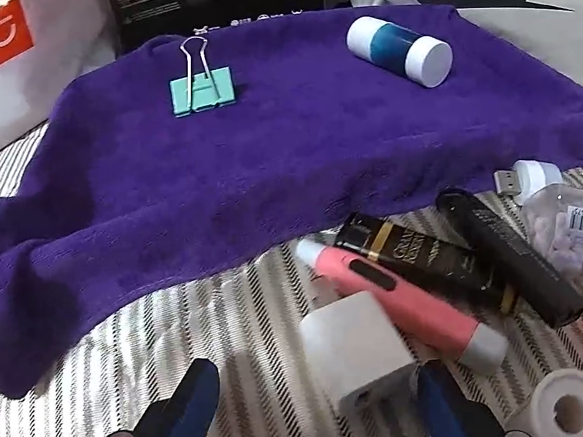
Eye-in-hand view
Input: Should the purple terry towel at (x=134, y=199) go down or up in the frame in order to reach the mint green binder clip?
Output: Up
Input: Direction check: does moving the mint green binder clip to the white square plastic charger block at (x=359, y=359) mean going left or right in the image?
Output: Right
Input: Is the white square plastic charger block at (x=359, y=359) less broad than 55 mm?
Output: Yes
